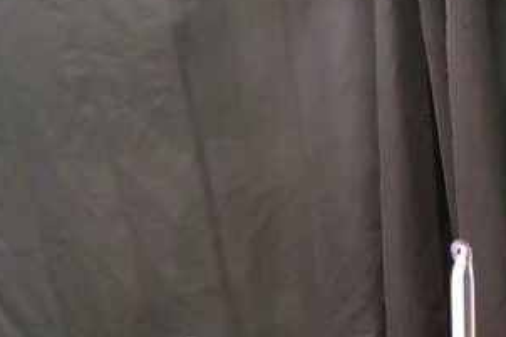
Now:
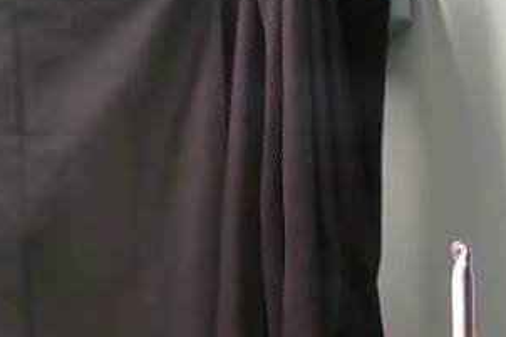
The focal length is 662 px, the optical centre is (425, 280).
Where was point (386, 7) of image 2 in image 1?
out of view
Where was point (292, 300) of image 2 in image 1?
[457, 55]
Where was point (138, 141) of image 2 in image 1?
out of view
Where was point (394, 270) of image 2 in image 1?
out of view
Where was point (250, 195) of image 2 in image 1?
out of view
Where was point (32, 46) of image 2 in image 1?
out of view
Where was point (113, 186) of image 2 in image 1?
out of view
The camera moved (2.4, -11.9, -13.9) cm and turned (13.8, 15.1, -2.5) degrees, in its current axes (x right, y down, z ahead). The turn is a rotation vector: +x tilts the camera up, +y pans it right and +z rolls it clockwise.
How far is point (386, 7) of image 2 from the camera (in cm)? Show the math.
Same point in image 1: out of view, so can't triangulate
Depth ≈ 131.5 cm
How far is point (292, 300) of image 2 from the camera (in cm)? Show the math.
Same point in image 1: (457, 55)
Lens distortion: small
Without the rotation = (457, 55) rotated by (-13.8, -15.1, 2.5) degrees = (289, 218)
Disparity in y = 218 - 300 = -82 px
Pixels from centre = 218 - 280 = -62 px
Depth = (focal length * move down - pixels from centre * move ahead) / disparity = (662 * (-11.9) - (-62) * (-13.9)) / (-82) = (-7877.8 - 861.8) / (-82) = -8739.6 / (-82) = 106.6 cm
